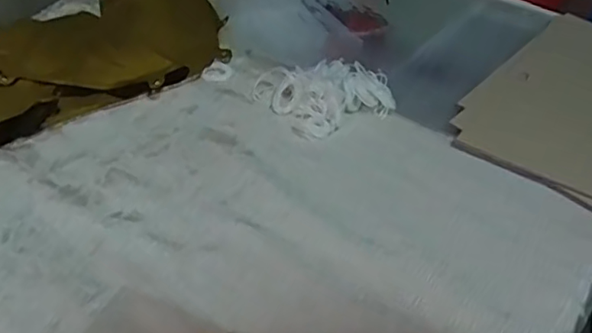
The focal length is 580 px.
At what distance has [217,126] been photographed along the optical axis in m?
0.52

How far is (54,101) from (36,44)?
91mm

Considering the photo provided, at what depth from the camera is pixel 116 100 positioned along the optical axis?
1.760ft

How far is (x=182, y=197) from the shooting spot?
1.489 ft

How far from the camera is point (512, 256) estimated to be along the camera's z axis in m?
0.40

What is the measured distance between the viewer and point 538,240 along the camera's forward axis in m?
0.40

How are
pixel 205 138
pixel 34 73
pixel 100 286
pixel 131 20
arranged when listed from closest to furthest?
1. pixel 100 286
2. pixel 205 138
3. pixel 34 73
4. pixel 131 20

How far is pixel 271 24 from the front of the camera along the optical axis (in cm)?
59.7

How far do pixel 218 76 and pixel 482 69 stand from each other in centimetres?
24.9

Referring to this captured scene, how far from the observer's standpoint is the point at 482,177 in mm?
446

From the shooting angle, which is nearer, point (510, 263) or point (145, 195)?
point (510, 263)

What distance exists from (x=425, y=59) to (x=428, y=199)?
0.17 meters

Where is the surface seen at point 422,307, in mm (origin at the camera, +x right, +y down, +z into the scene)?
(79, 88, 367)

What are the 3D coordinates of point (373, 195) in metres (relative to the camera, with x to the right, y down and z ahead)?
(0.059, 0.022, 0.443)

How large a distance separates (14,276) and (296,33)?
34.4 cm

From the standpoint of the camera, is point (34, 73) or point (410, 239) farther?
point (34, 73)

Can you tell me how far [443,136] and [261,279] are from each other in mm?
198

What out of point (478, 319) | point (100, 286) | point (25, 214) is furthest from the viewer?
point (25, 214)

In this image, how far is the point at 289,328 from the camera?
36.5 cm

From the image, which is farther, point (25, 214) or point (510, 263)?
point (25, 214)

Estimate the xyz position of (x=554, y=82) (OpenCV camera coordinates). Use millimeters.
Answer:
(226, -73, 505)

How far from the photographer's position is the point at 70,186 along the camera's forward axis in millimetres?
463

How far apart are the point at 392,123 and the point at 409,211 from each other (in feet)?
0.33
